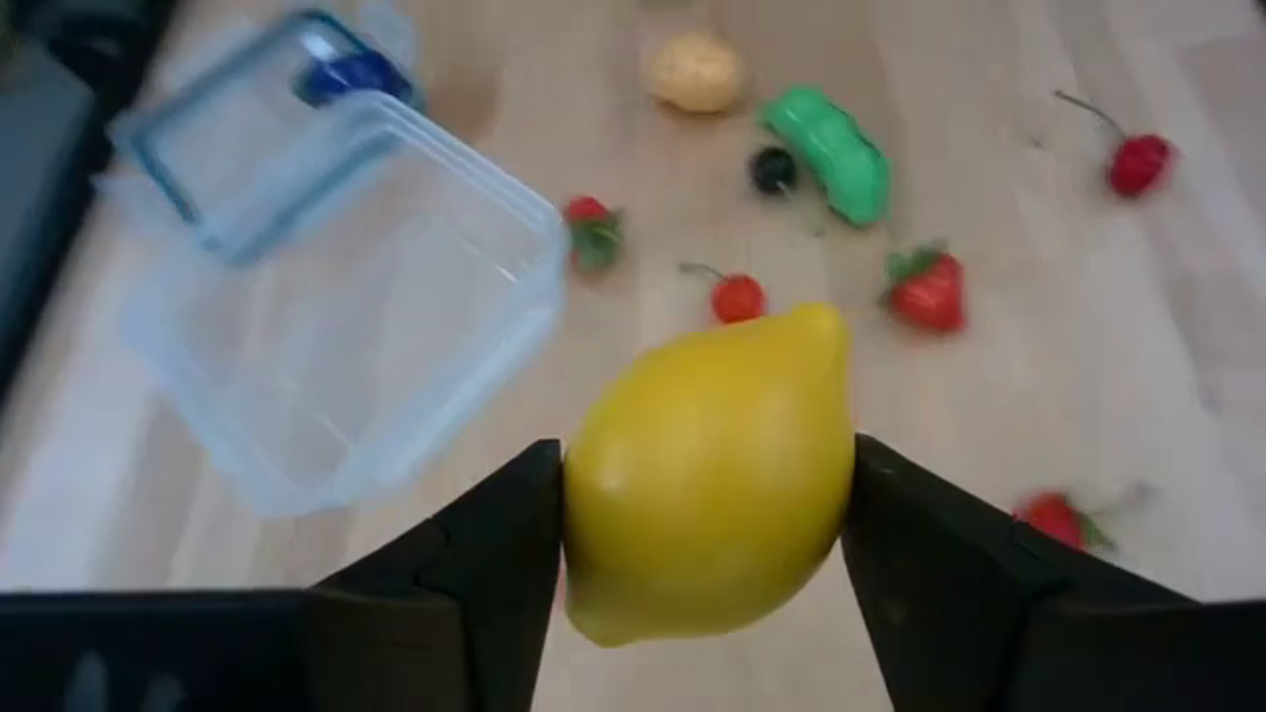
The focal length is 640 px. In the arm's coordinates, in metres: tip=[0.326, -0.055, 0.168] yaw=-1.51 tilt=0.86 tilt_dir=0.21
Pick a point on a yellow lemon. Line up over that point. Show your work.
Yellow lemon: pixel (707, 475)
Spot straight below the gripper: (698, 474)
Gap right in the picture: about 0.002 m
Gap up in the picture: about -0.009 m
Picture right, in the arm's axes = (cos(yaw), sin(yaw)) = (cos(-1.51), sin(-1.51)) = (0.061, -0.998)
Picture up, in the arm's axes = (-sin(yaw), cos(yaw)) = (0.998, 0.061)
Move = gap right * picture right + gap up * picture up = 0.002 * (0.061, -0.998) + (-0.009) * (0.998, 0.061) = (-0.009, -0.003) m
Target = tip + move = (0.326, -0.055) + (-0.009, -0.003) = (0.317, -0.058) m
Distance to move = sqrt((-0.009)^2 + (-0.003)^2) = 0.009 m
Lined up already (within 0.02 m)? 0.009 < 0.02, so yes
